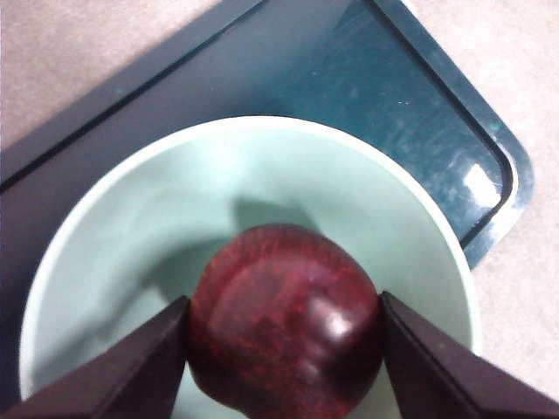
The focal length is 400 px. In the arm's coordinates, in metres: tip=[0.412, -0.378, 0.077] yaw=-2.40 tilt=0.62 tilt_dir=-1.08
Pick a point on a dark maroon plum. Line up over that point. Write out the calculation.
Dark maroon plum: at (284, 322)
Going straight down, the gripper lands at: (289, 305)
Error right in the image ≈ -0.006 m
Error up in the image ≈ -0.004 m
Image right, in the arm's axes = (cos(yaw), sin(yaw)) = (cos(-2.40), sin(-2.40)) = (-0.737, -0.675)
Image up, in the arm's axes = (-sin(yaw), cos(yaw)) = (0.675, -0.737)
Move = error right × image right + error up × image up = -0.006 × (-0.737, -0.675) + (-0.004) × (0.675, -0.737) = (0.002, 0.007) m
Goal = tip + move = (0.412, -0.378) + (0.002, 0.007) = (0.414, -0.371) m
Length of the move = √(0.002² + 0.007²) = 0.007 m
Lined up before moving (within 0.02 m)? 0.007 < 0.02, so yes
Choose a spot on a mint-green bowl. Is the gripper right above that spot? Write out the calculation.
Mint-green bowl: at (262, 166)
Going straight down, the gripper lands at: (289, 305)
Error right in the image ≈ -0.008 m
Error up in the image ≈ 0.048 m
Image right, in the arm's axes = (cos(yaw), sin(yaw)) = (cos(-2.40), sin(-2.40)) = (-0.737, -0.675)
Image up, in the arm's axes = (-sin(yaw), cos(yaw)) = (0.675, -0.737)
Move = error right × image right + error up × image up = -0.008 × (-0.737, -0.675) + 0.048 × (0.675, -0.737) = (0.038, -0.030) m
Goal = tip + move = (0.412, -0.378) + (0.038, -0.030) = (0.450, -0.408) m
Length of the move = √(0.038² + (-0.030)²) = 0.048 m
Lined up (within 0.02 m)? 0.048 ≥ 0.02, so no
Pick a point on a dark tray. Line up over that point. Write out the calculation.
Dark tray: at (350, 71)
Going straight down, the gripper lands at: (289, 305)
Error right in the image ≈ 0.036 m
Error up in the image ≈ 0.108 m
Image right, in the arm's axes = (cos(yaw), sin(yaw)) = (cos(-2.40), sin(-2.40)) = (-0.737, -0.675)
Image up, in the arm's axes = (-sin(yaw), cos(yaw)) = (0.675, -0.737)
Move = error right × image right + error up × image up = 0.036 × (-0.737, -0.675) + 0.108 × (0.675, -0.737) = (0.046, -0.104) m
Goal = tip + move = (0.412, -0.378) + (0.046, -0.104) = (0.458, -0.482) m
Length of the move = √(0.046² + (-0.104)²) = 0.114 m
Lined up before moving (within 0.02 m)? 0.114 ≥ 0.02, so no
